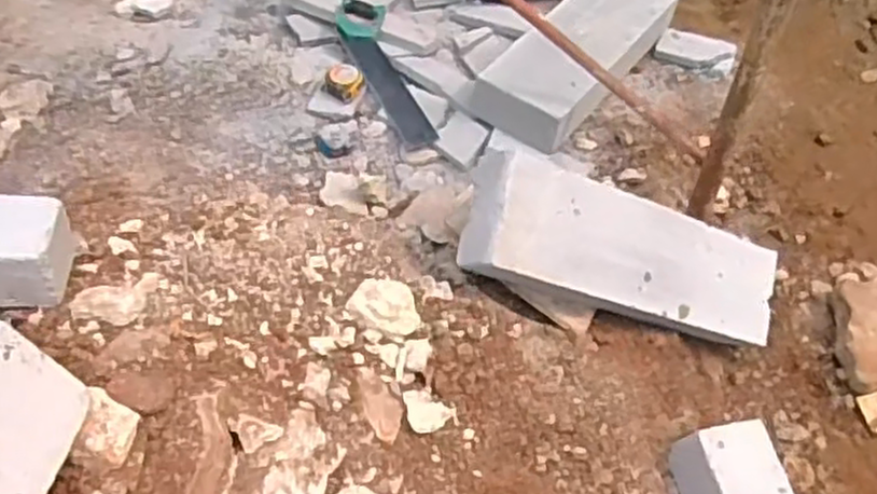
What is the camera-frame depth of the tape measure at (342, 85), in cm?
184.1
